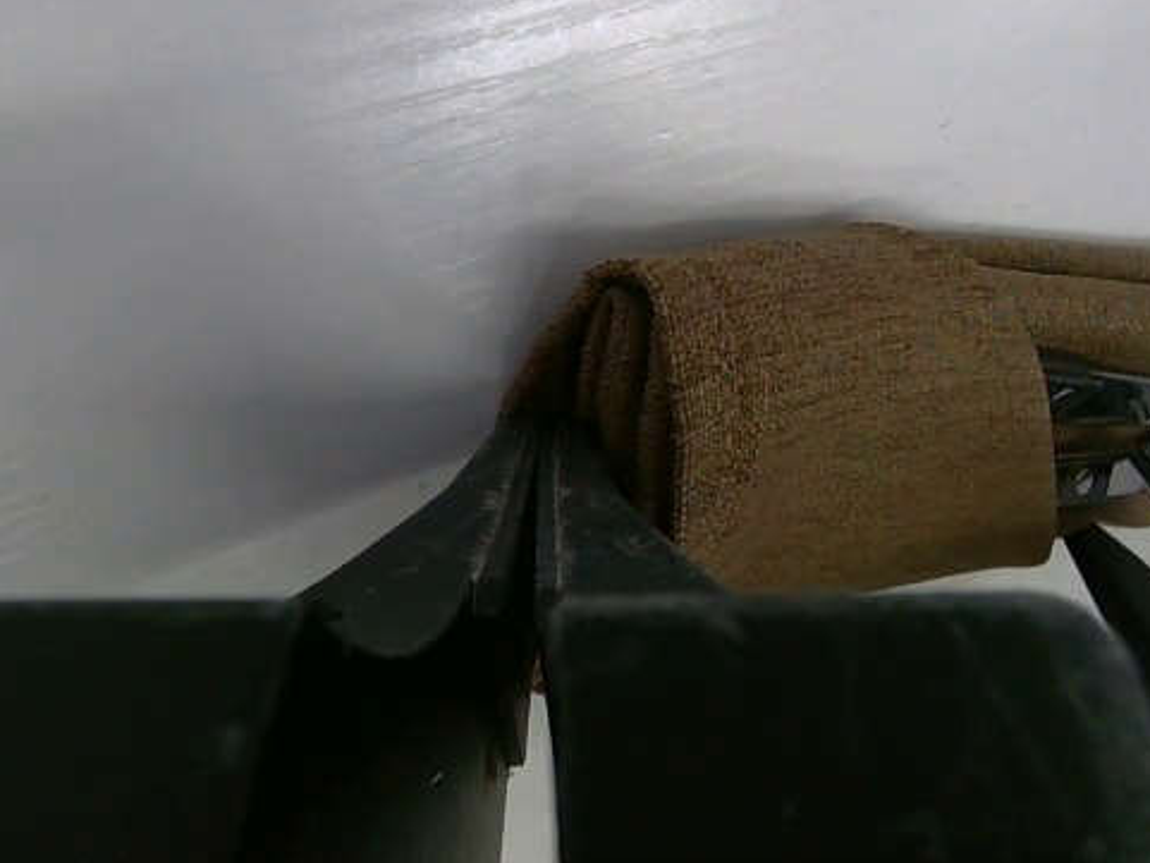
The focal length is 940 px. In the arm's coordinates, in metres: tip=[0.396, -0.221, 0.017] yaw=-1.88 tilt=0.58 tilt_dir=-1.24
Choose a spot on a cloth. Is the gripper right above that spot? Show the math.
Cloth: pixel (818, 405)
Where the gripper would land: (533, 420)
Gap right in the picture: about 0.034 m
Gap up in the picture: about 0.008 m
Picture right, in the arm's axes = (cos(yaw), sin(yaw)) = (cos(-1.88), sin(-1.88)) = (-0.304, -0.953)
Picture up, in the arm's axes = (-sin(yaw), cos(yaw)) = (0.953, -0.304)
Move = gap right * picture right + gap up * picture up = 0.034 * (-0.304, -0.953) + 0.008 * (0.953, -0.304) = (-0.003, -0.035) m
Goal = tip + move = (0.396, -0.221) + (-0.003, -0.035) = (0.393, -0.256) m
Distance to move = sqrt((-0.003)^2 + (-0.035)^2) = 0.035 m
Lined up (within 0.02 m)? 0.035 >= 0.02, so no
